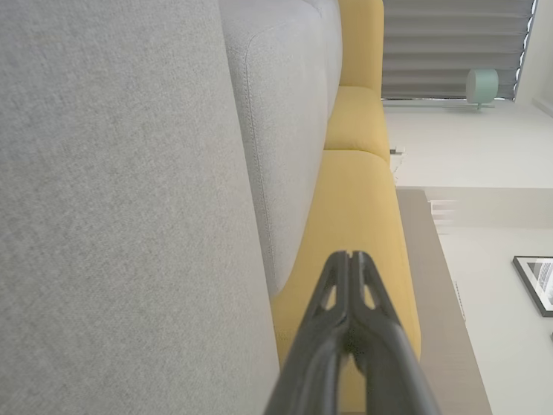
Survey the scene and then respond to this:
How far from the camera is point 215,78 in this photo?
0.353 metres

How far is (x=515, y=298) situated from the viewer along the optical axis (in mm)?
1543

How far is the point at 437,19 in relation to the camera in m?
3.256

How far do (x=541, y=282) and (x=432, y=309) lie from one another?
84.7 centimetres

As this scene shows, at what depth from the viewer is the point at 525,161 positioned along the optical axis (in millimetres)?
2199

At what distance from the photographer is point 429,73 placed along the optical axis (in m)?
3.500

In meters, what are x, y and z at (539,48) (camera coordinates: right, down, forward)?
(2.515, -1.559, 3.148)

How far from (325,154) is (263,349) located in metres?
1.294

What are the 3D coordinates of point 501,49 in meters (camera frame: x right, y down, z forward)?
(2.160, -1.555, 3.251)

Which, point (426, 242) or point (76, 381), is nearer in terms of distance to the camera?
point (76, 381)

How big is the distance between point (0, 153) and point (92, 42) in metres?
0.075

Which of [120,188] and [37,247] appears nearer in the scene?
[37,247]

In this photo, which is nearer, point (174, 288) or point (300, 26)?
point (174, 288)

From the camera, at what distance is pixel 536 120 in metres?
2.913

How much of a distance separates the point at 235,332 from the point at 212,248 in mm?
102

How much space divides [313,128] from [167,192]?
2.872 feet

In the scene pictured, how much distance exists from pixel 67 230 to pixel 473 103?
3912mm

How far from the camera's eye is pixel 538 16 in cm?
303.5

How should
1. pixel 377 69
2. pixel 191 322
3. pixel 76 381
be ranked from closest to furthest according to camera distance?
pixel 76 381 < pixel 191 322 < pixel 377 69

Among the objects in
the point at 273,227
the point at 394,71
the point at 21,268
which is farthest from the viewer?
the point at 394,71

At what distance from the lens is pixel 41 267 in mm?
165

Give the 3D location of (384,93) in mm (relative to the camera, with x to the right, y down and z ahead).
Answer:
(1108, -1182, 3680)

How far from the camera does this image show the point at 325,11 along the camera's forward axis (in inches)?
72.93
